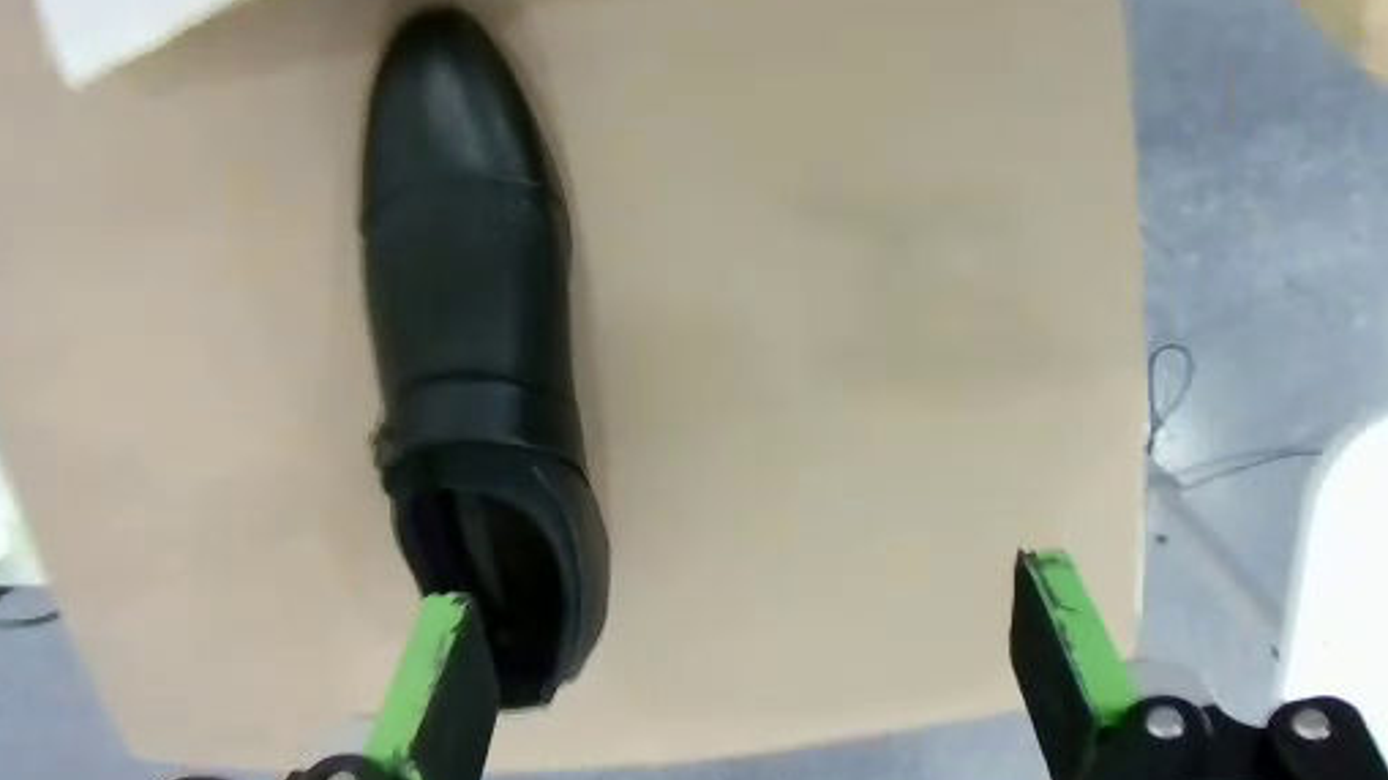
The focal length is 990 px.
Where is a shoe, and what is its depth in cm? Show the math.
Location: (497, 522)
Edges: (380, 370), (569, 347)
Size in pixels = √((569 - 380)² + (370 - 347)²) = 190 px
Actual size ≈ 7.2 cm
Depth = focal length · actual size / size in pixels = 990 · 7.2 / 190 = 37.5 cm
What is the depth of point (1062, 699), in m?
0.106
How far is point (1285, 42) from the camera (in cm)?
125.1
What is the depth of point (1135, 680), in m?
0.099
